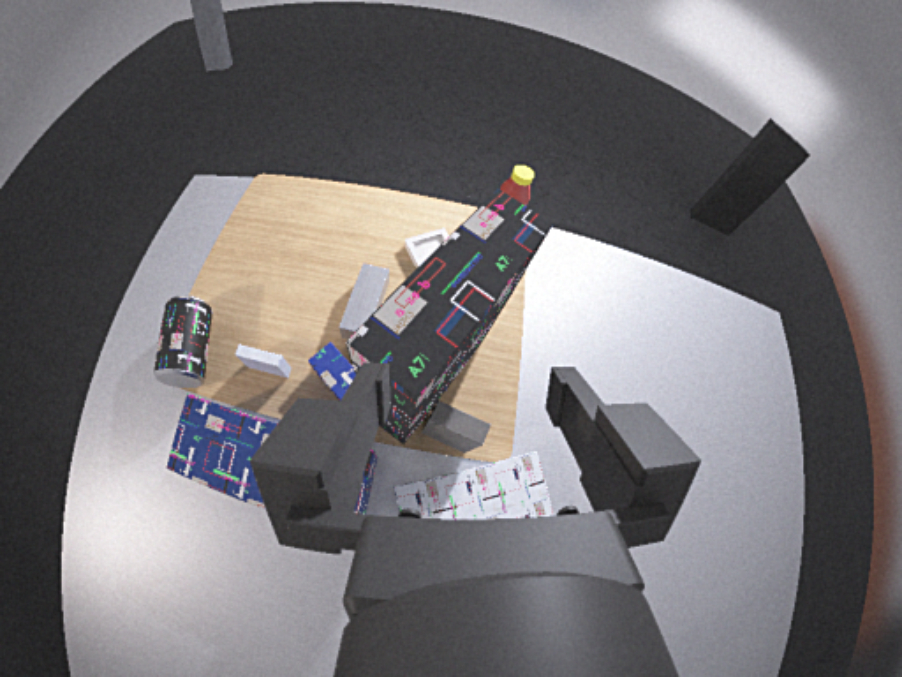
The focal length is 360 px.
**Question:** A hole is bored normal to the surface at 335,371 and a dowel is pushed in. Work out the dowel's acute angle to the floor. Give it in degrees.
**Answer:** 90°

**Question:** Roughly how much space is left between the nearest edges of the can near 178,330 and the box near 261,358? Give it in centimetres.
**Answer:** 5 centimetres

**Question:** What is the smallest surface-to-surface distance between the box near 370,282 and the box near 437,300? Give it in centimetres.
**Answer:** 6 centimetres

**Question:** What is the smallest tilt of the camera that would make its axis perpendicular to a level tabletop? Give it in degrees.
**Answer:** 25°

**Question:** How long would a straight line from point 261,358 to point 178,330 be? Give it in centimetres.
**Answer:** 12 centimetres

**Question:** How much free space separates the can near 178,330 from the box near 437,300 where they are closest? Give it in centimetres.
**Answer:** 23 centimetres

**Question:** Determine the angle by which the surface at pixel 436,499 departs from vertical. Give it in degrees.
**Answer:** 90°

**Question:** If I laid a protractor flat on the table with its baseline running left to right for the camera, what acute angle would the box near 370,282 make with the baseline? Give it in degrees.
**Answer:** 79°

